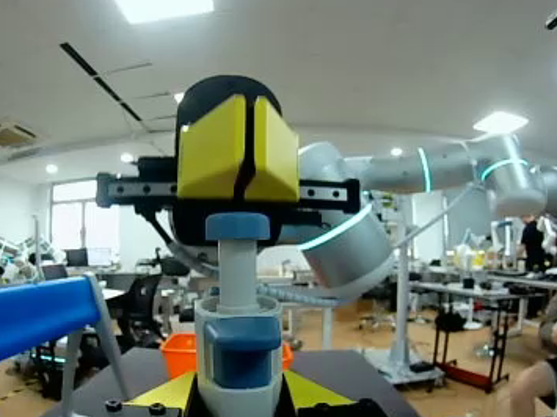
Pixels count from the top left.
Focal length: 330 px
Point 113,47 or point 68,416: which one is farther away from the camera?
Point 113,47

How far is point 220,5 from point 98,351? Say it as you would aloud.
Two hundred twenty-seven centimetres

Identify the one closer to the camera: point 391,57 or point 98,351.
Point 98,351

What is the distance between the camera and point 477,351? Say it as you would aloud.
Two hundred seventy-nine centimetres

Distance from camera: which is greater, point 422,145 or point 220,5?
Point 422,145

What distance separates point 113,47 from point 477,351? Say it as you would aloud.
Four hundred thirty-four centimetres

